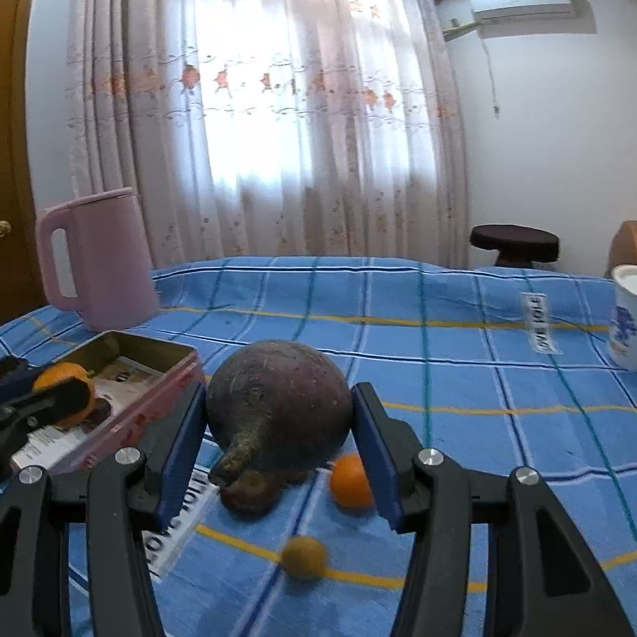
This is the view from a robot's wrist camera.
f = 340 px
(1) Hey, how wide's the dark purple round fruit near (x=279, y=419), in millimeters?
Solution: 46 millimeters
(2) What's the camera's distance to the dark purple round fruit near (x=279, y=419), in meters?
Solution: 0.093 meters
